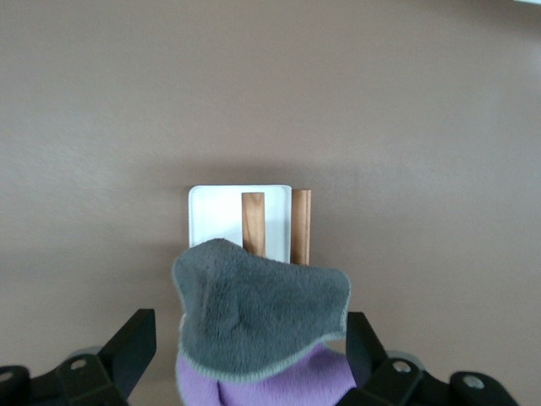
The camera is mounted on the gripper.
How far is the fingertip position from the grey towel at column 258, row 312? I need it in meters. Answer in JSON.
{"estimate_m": 0.020}

